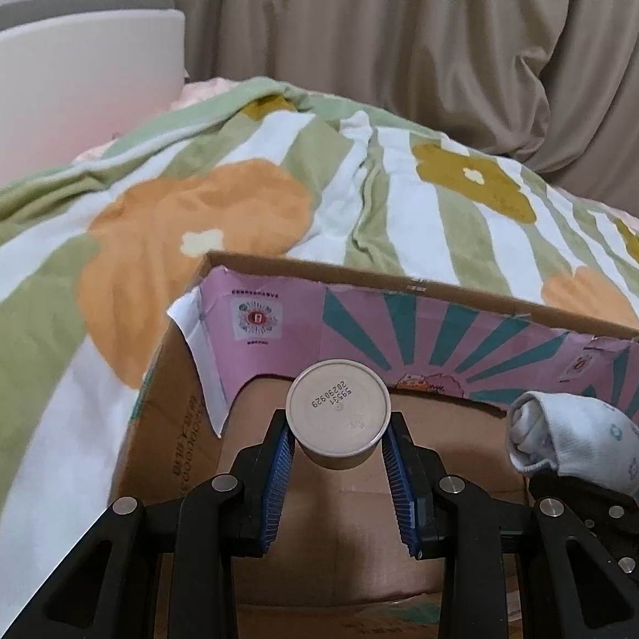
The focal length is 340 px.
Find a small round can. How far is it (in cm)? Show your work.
Pixel: (337, 402)
Opposite edges: (309, 457), (363, 365)
Apparent size = sqrt((363 - 309)^2 + (457 - 365)^2) = 107 px
True size ≈ 3.6 cm
Depth = focal length * true size / apparent size = 340 * 3.6 / 107 = 11.4 cm
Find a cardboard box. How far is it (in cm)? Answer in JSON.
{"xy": [337, 608], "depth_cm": 13.3}
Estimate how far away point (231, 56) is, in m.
0.673
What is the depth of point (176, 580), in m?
0.046
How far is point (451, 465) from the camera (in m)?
0.209
